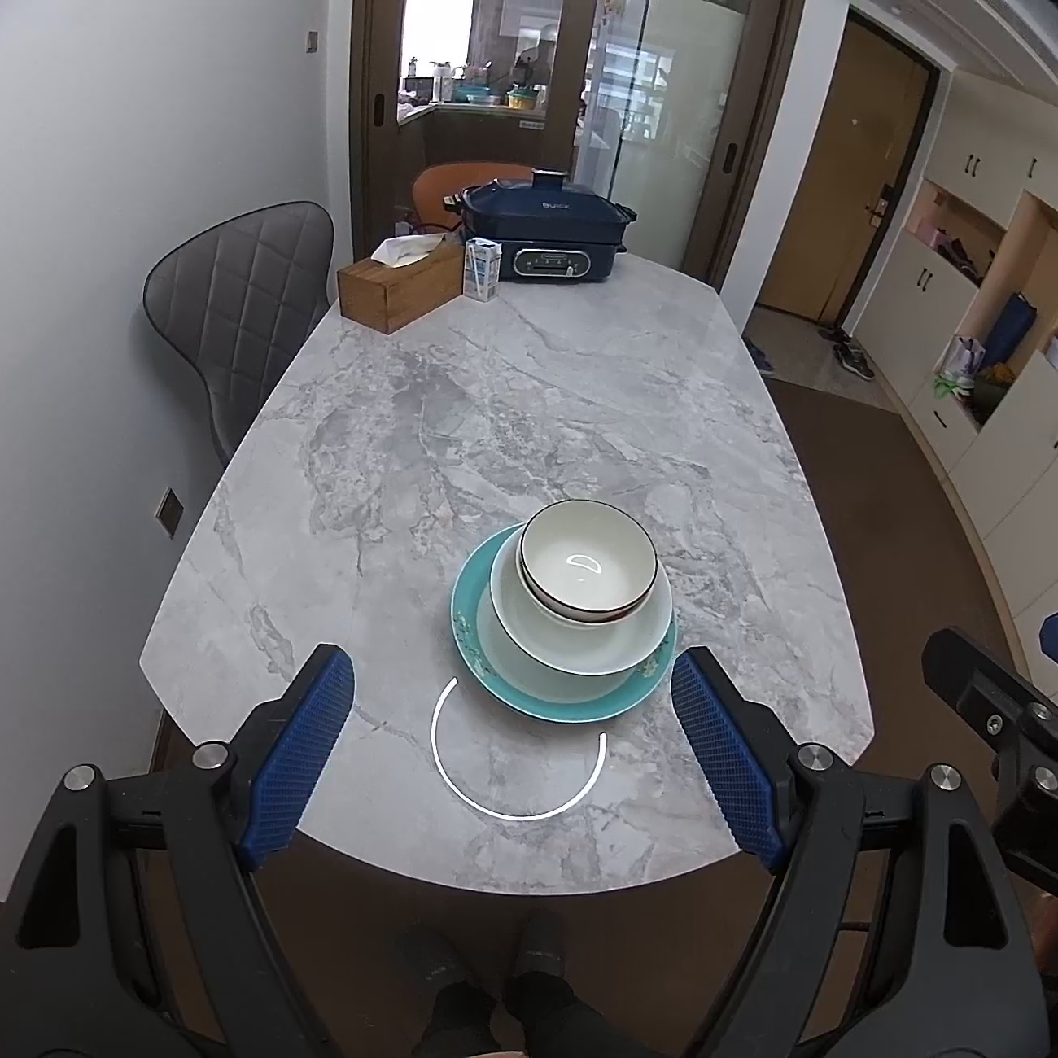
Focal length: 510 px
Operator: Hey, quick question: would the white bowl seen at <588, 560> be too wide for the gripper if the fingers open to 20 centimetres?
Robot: No.
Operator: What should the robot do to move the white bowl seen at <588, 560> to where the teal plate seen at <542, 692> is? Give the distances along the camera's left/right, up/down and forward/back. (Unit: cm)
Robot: Left: 3.8 centimetres, then down: 11.0 centimetres, then back: 1.3 centimetres.
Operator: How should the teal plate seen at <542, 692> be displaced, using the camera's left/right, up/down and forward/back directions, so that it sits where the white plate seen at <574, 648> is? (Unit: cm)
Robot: Right: 2.3 centimetres, then up: 4.2 centimetres, then back: 1.7 centimetres.
